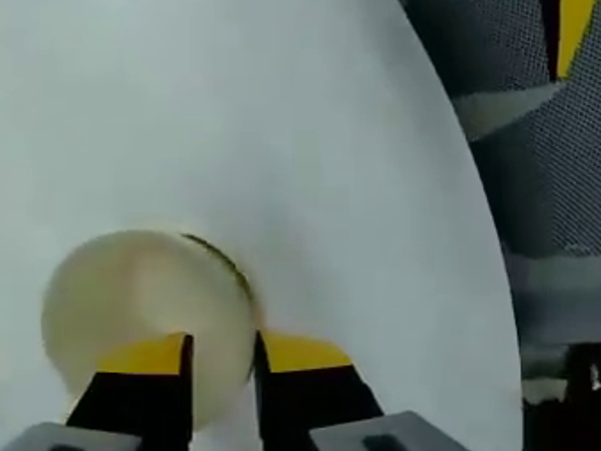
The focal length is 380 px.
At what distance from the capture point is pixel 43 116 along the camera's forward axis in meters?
0.20

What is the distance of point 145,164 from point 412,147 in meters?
0.18

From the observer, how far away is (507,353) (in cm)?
28.1

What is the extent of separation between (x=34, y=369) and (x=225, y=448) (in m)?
0.15

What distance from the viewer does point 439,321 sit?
26.4cm

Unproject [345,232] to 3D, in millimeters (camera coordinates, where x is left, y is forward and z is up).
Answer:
(-29, 246, -5)

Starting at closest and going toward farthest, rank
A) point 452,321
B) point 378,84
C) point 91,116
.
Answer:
point 91,116, point 378,84, point 452,321

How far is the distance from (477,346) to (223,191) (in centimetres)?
23.3

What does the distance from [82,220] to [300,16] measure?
203mm

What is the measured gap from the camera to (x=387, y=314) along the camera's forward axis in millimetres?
256

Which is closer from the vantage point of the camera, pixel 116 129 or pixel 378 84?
pixel 116 129

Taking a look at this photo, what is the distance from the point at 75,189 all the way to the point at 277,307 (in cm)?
15.2

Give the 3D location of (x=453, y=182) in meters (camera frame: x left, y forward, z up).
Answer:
(-0.113, 0.260, 0.026)

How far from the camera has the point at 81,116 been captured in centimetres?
21.1

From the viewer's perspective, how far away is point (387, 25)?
24.5 cm

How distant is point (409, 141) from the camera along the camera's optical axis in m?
0.25

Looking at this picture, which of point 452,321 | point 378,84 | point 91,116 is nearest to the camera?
point 91,116

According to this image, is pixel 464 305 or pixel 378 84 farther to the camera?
pixel 464 305

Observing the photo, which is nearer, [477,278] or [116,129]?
[116,129]

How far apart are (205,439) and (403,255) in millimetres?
189

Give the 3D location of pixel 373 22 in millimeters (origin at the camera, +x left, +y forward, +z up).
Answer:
(-60, 243, 142)

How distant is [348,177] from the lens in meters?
0.24

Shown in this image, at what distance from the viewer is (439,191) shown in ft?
0.85
